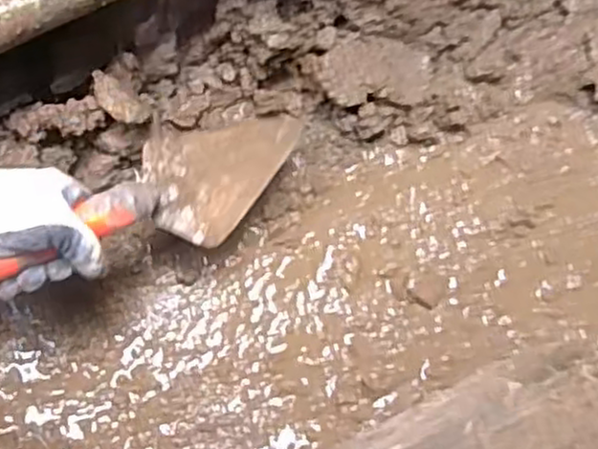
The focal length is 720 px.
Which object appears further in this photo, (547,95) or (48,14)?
(547,95)

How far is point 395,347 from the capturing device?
0.752 metres

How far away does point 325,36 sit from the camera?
2.484ft

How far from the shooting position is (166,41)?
2.311ft

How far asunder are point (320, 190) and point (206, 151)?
14.5 centimetres

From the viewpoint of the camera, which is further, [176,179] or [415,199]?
[415,199]

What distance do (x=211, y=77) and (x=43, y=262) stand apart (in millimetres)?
309

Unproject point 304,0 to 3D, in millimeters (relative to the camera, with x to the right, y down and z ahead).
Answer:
(3, -236, 772)

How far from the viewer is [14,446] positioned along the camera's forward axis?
25.26 inches

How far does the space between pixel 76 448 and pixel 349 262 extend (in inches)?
12.80

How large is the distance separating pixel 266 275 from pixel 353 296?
0.291 ft

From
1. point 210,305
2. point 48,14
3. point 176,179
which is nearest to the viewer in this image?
point 48,14

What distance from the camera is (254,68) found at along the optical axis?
2.418 feet

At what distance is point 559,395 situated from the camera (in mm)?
443

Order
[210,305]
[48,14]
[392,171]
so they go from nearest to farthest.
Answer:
[48,14] < [210,305] < [392,171]

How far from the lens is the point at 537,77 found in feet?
2.745

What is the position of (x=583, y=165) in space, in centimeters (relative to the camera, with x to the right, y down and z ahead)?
(28.8, -6.4, 84.3)

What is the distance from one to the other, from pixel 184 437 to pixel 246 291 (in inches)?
6.06

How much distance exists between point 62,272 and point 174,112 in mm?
273

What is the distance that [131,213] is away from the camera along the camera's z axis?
0.563m

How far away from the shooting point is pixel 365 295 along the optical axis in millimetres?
756

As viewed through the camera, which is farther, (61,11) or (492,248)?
(492,248)

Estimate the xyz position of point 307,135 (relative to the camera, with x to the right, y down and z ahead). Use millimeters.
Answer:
(5, -93, 771)
